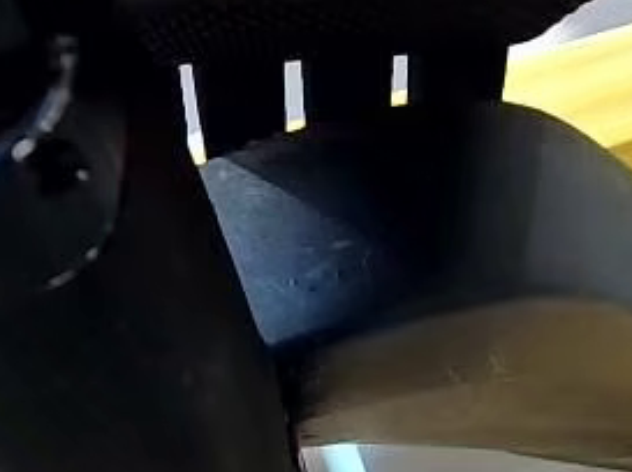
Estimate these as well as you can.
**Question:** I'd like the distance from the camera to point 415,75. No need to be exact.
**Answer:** 11 centimetres

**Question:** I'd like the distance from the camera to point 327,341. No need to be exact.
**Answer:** 8 centimetres

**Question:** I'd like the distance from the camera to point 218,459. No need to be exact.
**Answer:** 7 centimetres

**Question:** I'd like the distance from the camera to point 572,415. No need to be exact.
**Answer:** 11 centimetres

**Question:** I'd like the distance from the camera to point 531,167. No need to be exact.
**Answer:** 10 centimetres

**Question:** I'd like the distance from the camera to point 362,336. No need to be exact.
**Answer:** 8 centimetres

